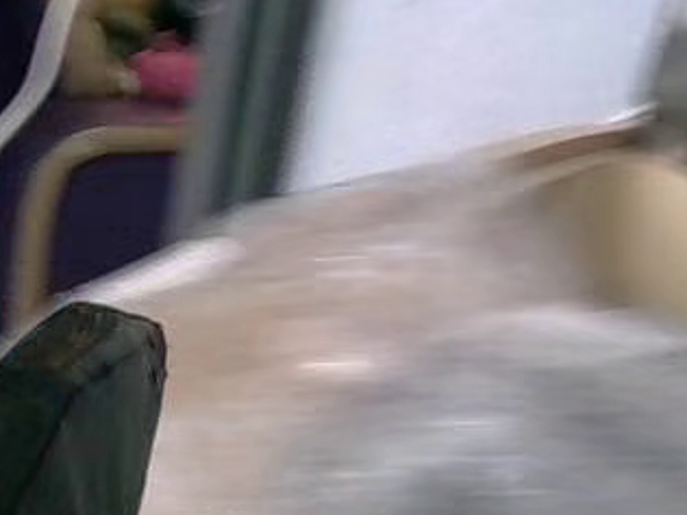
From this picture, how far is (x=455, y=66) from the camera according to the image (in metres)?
0.71

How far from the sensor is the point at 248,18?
758mm

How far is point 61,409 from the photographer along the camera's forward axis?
0.07 meters

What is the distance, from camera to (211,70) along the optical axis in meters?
0.78

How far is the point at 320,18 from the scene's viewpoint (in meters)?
0.78

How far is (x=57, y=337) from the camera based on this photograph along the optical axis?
0.09 metres

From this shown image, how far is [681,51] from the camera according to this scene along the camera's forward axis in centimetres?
41.6

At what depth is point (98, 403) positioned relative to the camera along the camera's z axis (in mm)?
80
